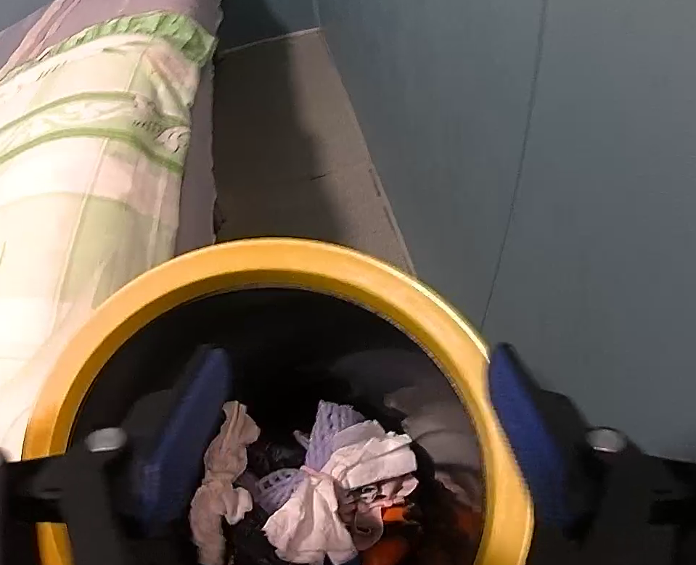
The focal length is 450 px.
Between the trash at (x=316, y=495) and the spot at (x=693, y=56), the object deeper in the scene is the trash at (x=316, y=495).
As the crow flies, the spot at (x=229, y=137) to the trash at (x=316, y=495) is 1.130m.
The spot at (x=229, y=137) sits 1.221m from the camera.
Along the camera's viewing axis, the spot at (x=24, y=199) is 0.352m out.
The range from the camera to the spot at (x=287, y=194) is 1.054m.
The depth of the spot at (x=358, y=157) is 1.087m.
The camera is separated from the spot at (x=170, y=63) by 0.571m.
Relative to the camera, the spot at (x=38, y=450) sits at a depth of 0.195m.
